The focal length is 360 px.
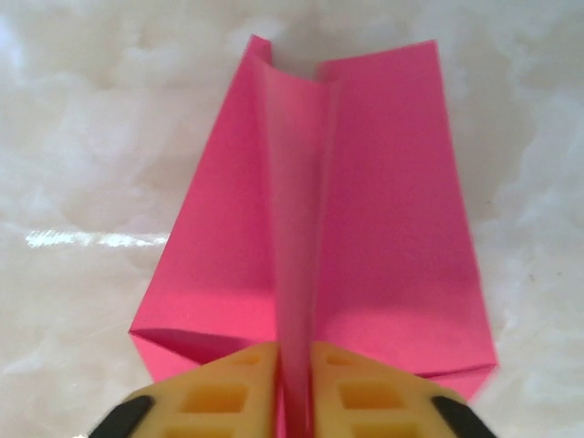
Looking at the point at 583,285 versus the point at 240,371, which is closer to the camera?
the point at 240,371

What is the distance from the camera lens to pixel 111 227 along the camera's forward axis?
0.114 metres

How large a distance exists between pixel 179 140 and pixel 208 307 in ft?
0.177

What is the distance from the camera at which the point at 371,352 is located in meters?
0.119

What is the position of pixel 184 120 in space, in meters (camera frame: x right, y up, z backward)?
(-0.034, 0.032, -0.112)

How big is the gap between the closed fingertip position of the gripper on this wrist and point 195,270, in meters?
0.043

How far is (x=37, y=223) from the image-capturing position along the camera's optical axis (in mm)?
113

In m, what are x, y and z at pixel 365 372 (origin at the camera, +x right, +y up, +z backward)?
(0.015, -0.030, -0.072)

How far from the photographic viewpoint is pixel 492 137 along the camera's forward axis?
115mm

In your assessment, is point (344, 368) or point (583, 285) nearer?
point (344, 368)

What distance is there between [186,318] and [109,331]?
2.7cm

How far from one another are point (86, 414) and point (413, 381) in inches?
4.42

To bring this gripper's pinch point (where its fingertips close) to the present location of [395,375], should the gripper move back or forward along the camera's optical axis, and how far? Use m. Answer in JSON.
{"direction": "back", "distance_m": 0.023}

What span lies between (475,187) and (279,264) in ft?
0.224

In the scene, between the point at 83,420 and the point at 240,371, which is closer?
the point at 240,371

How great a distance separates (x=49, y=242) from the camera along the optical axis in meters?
0.114

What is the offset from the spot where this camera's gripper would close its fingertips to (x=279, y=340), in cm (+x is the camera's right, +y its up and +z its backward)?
(-0.5, -0.3, -2.3)

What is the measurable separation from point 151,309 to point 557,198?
13.8 cm

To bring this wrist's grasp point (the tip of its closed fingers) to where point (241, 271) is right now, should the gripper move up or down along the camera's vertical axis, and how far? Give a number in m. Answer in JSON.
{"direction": "up", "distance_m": 0.020}

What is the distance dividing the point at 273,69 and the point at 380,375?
0.296ft

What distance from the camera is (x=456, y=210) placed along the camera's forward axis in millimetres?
115

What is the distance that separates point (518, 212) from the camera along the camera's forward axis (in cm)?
11.7

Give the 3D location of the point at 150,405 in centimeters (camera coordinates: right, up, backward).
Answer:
(-2.4, -3.1, -6.1)

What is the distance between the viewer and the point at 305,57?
11.1cm

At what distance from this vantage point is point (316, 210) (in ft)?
0.374
